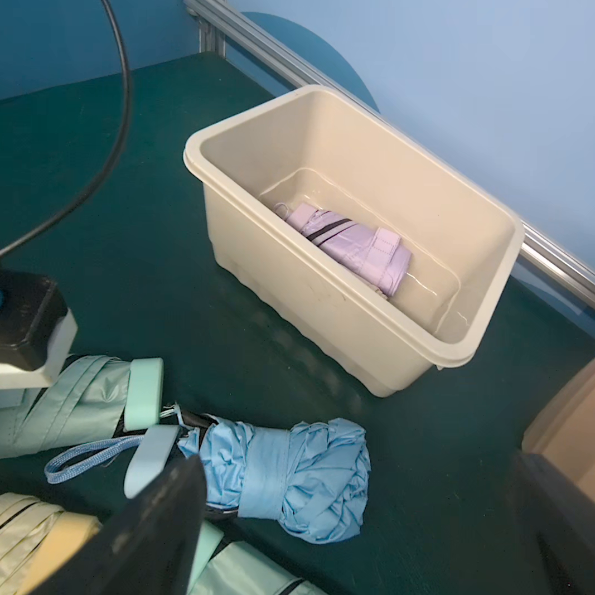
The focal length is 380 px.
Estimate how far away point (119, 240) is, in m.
0.425
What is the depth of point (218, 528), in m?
0.285
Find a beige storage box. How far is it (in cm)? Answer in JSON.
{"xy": [301, 150], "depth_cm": 45.7}
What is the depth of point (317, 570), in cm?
29.9
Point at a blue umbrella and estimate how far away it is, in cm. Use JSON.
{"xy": [286, 475], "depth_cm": 28.5}
